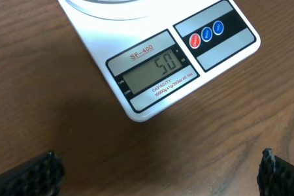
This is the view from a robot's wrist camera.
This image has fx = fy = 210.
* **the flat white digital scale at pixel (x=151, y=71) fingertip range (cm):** 10.7
